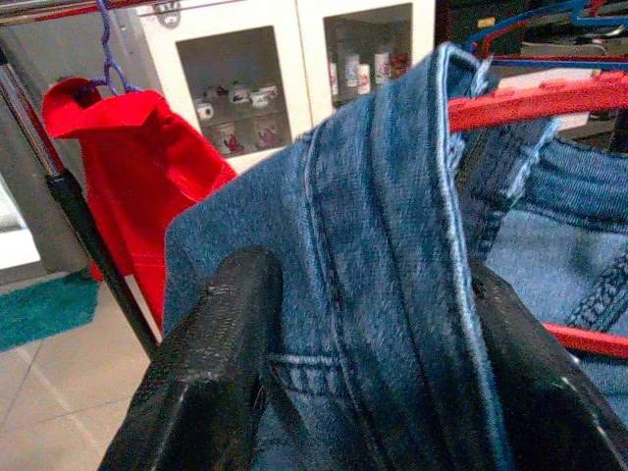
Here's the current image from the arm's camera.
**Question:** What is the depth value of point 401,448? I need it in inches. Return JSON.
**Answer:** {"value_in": 3.1}

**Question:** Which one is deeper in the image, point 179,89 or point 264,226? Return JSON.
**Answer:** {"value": "point 179,89"}

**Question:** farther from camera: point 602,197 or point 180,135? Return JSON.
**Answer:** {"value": "point 180,135"}

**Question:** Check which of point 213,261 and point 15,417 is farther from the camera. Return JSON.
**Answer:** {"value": "point 15,417"}

